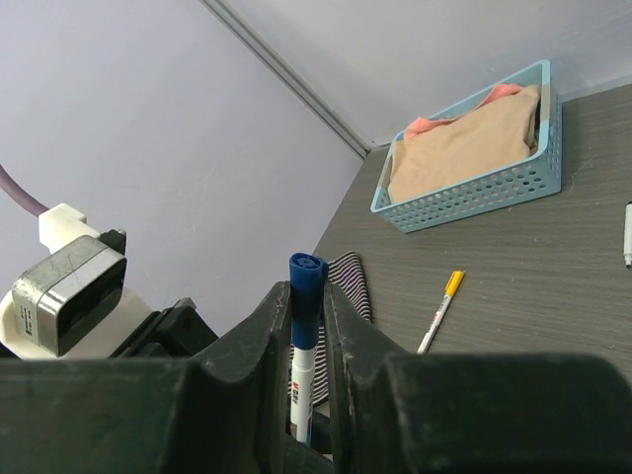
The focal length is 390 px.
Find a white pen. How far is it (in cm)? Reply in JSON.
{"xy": [628, 207], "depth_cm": 43.3}
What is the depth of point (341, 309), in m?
0.110
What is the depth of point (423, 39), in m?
0.692
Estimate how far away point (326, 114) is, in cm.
99.6
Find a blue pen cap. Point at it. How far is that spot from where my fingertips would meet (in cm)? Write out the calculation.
Where the fingertips would meet: at (305, 288), depth ≈ 14.9 cm
Blue pen cap: at (308, 269), depth ≈ 13.6 cm
Forward = object depth − fingertip depth = 13.6 − 14.9 = -1.3 cm
Right of the fingertips ≈ 0.1 cm
Down from the fingertips ≈ -0.8 cm
Total distance = √(forward² + right² + down²) = √((-1.3)² + 0.1² + (-0.8)²) = 1.5 cm
